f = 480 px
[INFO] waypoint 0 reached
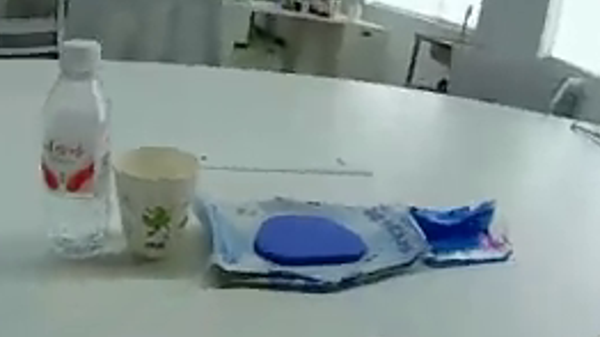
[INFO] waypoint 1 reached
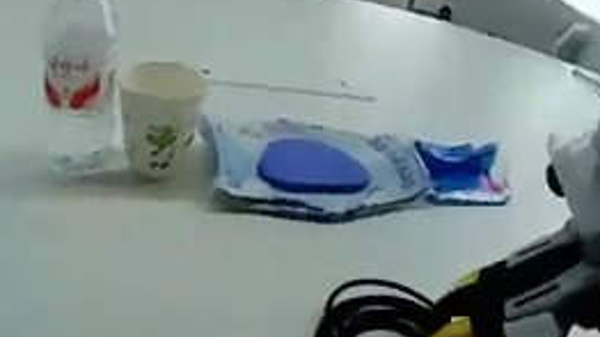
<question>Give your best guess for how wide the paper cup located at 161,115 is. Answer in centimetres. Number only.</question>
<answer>5.6</answer>
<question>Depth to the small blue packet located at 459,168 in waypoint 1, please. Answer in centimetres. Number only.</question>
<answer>49.9</answer>
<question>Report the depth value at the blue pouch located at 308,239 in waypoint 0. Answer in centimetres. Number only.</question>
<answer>44.7</answer>
